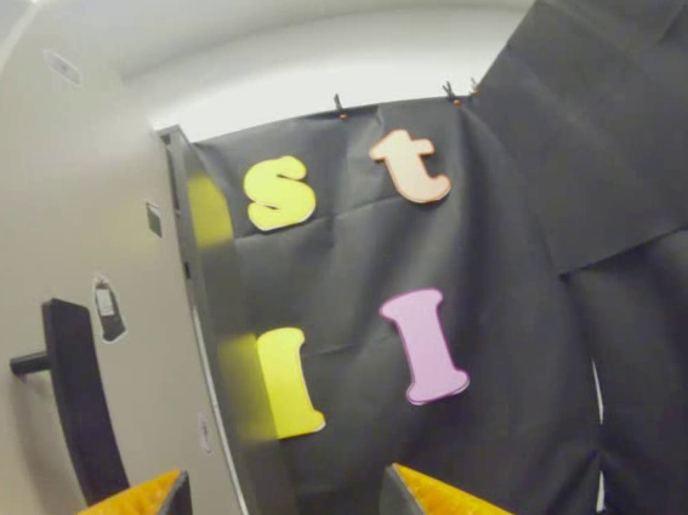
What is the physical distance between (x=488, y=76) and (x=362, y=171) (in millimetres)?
552

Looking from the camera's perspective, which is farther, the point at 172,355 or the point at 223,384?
the point at 223,384

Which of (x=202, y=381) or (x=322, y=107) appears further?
(x=322, y=107)

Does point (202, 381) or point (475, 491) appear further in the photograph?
point (475, 491)

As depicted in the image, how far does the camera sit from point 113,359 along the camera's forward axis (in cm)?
20.3

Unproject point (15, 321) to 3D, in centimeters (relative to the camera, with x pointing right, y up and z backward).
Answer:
(-14.1, -2.5, -12.1)

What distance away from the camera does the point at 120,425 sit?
18.1cm

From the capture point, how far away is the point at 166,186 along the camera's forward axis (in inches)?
17.80

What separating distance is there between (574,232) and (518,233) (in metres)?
0.15

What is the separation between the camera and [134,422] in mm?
199

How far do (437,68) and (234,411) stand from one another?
137.6cm

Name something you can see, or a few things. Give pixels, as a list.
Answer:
- dark bar handle (79, 394)

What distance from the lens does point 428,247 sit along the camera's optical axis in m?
0.95

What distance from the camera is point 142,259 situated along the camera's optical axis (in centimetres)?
30.9

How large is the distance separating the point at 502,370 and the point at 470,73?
112.1 centimetres

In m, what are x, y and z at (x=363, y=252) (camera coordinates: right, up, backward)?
(0.049, 0.014, -0.957)

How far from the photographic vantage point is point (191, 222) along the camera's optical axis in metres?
0.46

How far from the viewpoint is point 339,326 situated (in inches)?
35.21
